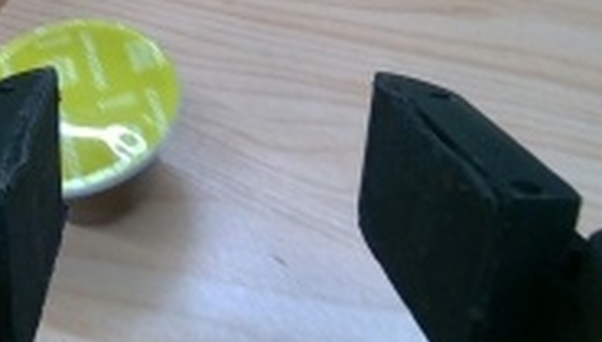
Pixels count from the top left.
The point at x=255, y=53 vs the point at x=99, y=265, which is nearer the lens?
point at x=99, y=265

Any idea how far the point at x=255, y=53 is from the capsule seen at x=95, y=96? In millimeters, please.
71

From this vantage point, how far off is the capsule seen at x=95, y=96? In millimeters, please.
163

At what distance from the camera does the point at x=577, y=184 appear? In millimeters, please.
203

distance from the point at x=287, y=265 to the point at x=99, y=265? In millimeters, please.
48

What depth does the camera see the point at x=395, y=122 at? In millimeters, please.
90

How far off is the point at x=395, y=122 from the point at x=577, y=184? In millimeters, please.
128

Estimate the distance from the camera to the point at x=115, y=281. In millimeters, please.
177

